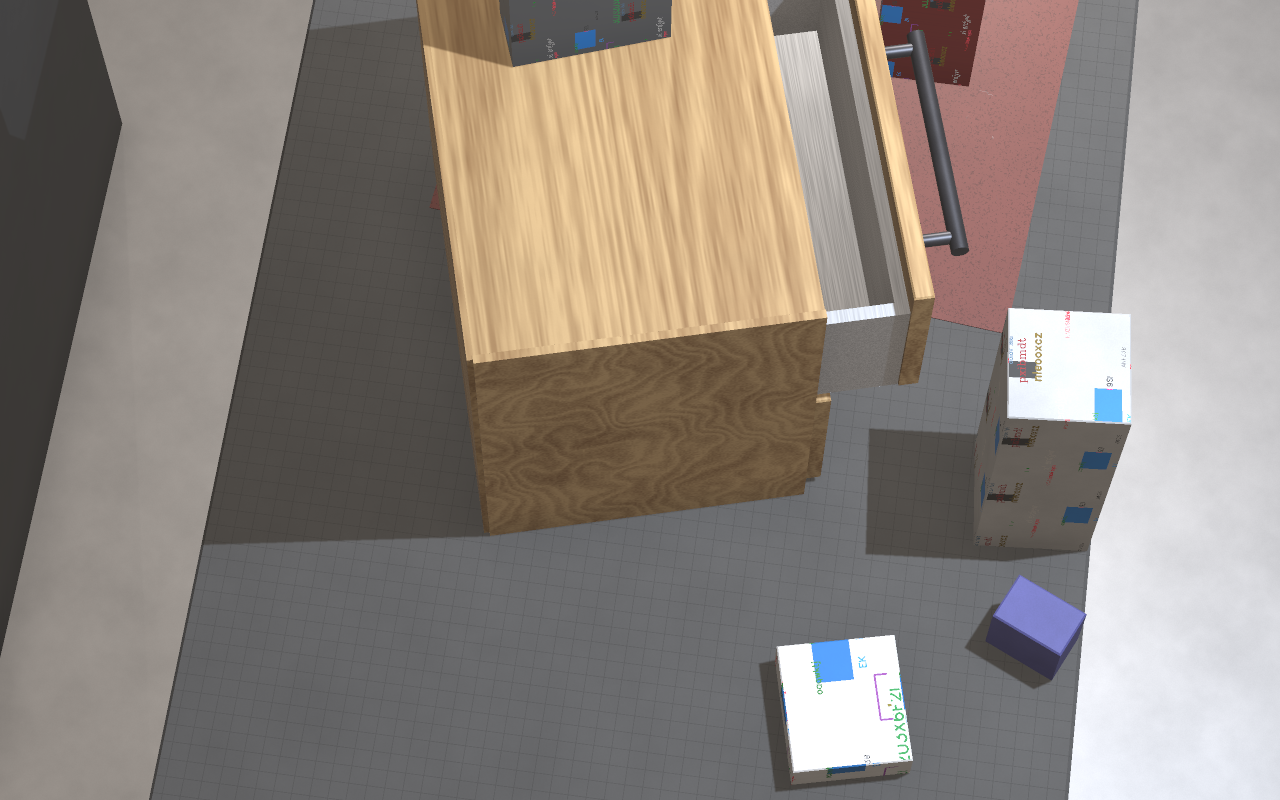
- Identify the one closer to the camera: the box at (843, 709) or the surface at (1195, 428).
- The box at (843, 709).
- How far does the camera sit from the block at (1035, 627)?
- Around 6.6 feet.
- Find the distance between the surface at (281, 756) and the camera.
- Around 6.7 feet.
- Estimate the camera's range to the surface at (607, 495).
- Around 6.7 feet.
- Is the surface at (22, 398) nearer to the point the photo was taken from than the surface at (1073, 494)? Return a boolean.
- False
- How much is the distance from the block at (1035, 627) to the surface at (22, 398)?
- Around 3.5 feet.
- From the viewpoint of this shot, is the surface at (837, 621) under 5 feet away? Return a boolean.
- False
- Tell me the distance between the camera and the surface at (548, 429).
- Around 6.4 feet.
